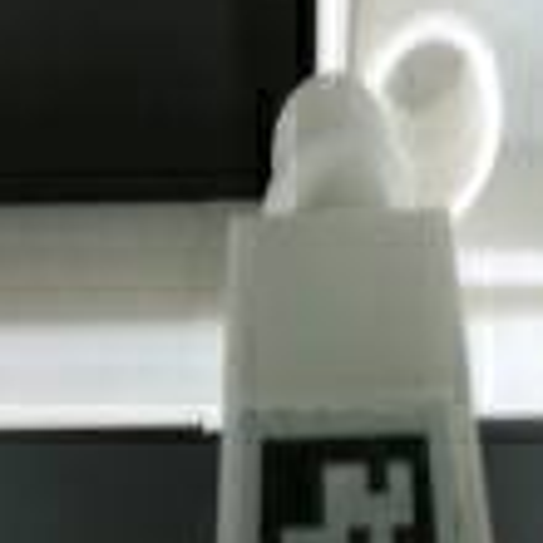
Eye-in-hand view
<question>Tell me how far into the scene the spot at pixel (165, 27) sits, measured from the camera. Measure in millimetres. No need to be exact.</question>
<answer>The depth of the spot at pixel (165, 27) is 201mm.</answer>
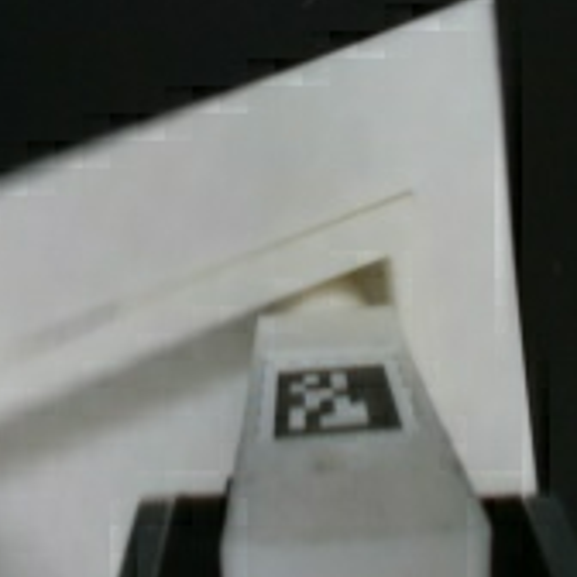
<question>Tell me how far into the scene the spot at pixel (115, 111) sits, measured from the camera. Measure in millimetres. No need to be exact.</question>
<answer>The depth of the spot at pixel (115, 111) is 150mm.</answer>
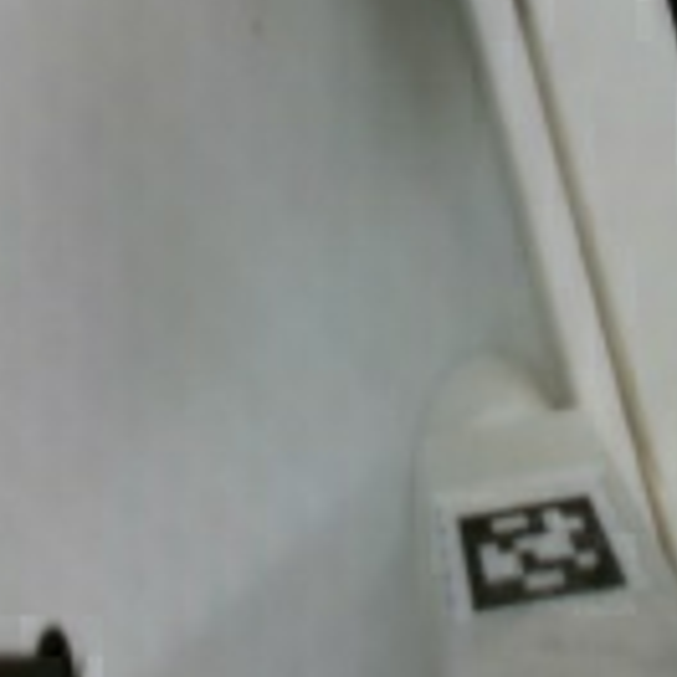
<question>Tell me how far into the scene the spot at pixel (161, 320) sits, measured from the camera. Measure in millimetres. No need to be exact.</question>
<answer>The depth of the spot at pixel (161, 320) is 171mm.</answer>
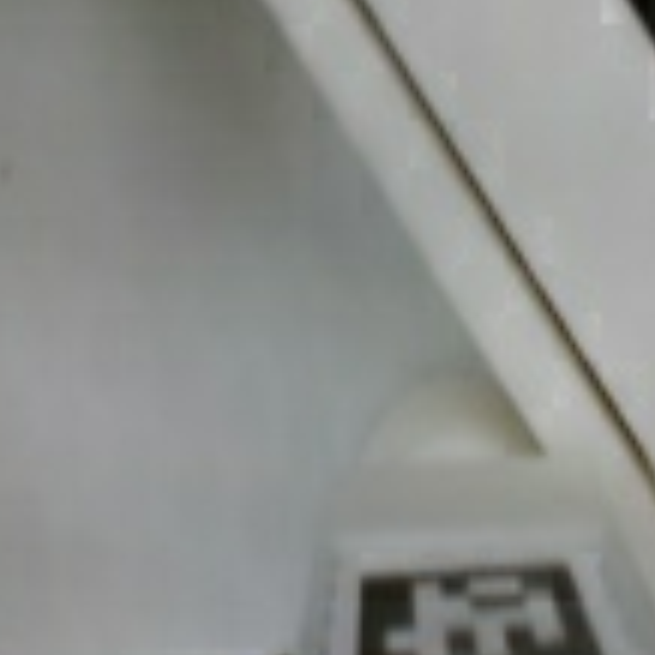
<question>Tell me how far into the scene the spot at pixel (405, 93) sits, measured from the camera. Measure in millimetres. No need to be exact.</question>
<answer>The depth of the spot at pixel (405, 93) is 110mm.</answer>
